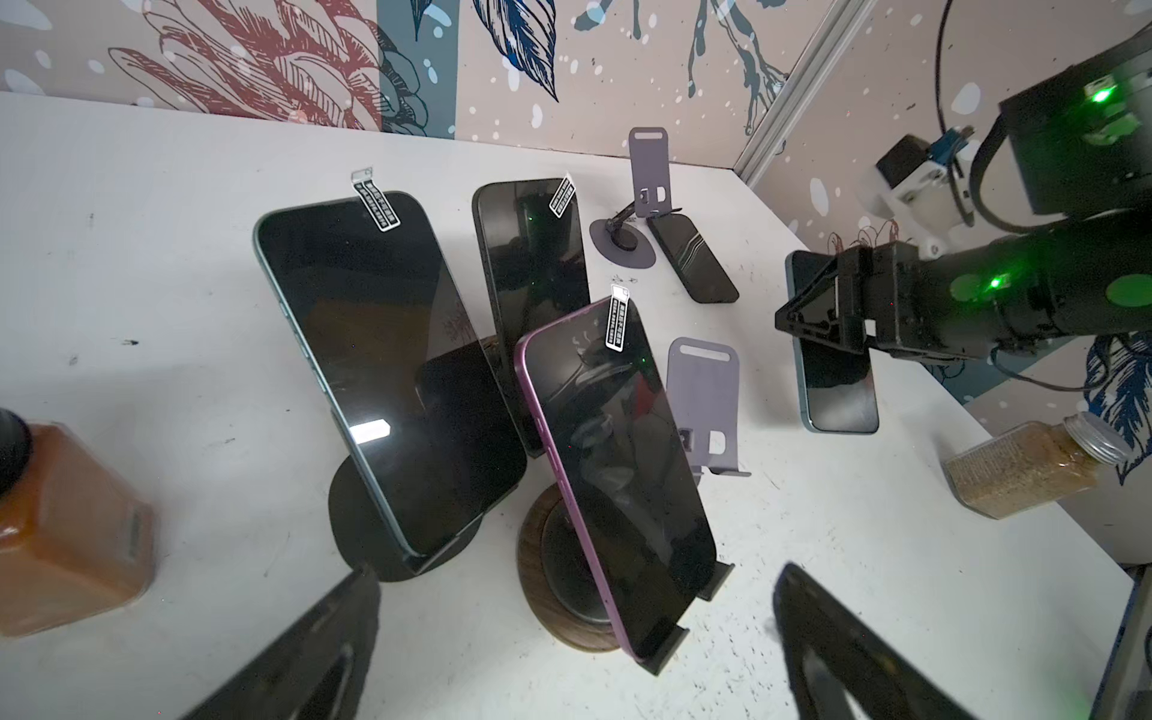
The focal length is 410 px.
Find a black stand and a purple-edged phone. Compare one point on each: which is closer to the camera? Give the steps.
Black stand: pixel (366, 541), depth ≈ 21.8 cm
Purple-edged phone: pixel (594, 391), depth ≈ 17.8 cm
Compare the depths: 17.8 < 21.8
Closer: purple-edged phone
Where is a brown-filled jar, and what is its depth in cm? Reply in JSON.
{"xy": [105, 558], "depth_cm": 15.4}
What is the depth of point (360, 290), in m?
0.172
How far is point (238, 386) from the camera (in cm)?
24.6
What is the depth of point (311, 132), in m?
0.414
